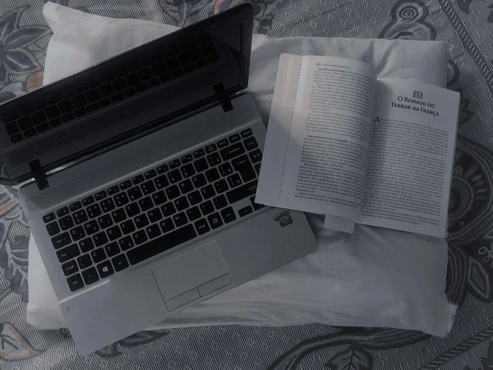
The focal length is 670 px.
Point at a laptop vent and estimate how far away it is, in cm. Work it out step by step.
Position in the image: (139, 160)
Opposite edges: (27, 206), (251, 112)
Span in pixels = sqrt((251 - 27)^2 + (206 - 112)^2) = 243 px
Physical span ≈ 32.4 cm
Depth = focal length * physical span / span in pixels = 670 * 32.4 / 243 = 89.3 cm
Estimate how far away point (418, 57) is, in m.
0.963
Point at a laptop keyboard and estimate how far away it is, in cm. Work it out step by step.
Position in the image: (155, 210)
Opposite edges: (59, 256), (261, 158)
Span in pixels = sqrt((261 - 59)^2 + (256 - 158)^2) = 225 px
Physical span ≈ 29.5 cm
Depth = focal length * physical span / span in pixels = 670 * 29.5 / 225 = 87.8 cm
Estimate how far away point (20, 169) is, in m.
0.860
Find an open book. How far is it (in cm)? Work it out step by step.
Position in the image: (359, 146)
Opposite edges: (271, 112), (449, 180)
Span in pixels = sqrt((449 - 271)^2 + (180 - 112)^2) = 191 px
Physical span ≈ 26.3 cm
Depth = focal length * physical span / span in pixels = 670 * 26.3 / 191 = 92.3 cm
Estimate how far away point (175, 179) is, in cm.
88.6
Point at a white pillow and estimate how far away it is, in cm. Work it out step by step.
Position in the image: (341, 260)
Opposite edges: (44, 13), (451, 323)
Span in pixels = sqrt((451 - 44)^2 + (323 - 13)^2) = 512 px
Physical span ≈ 70.3 cm
Depth = focal length * physical span / span in pixels = 670 * 70.3 / 512 = 92.0 cm
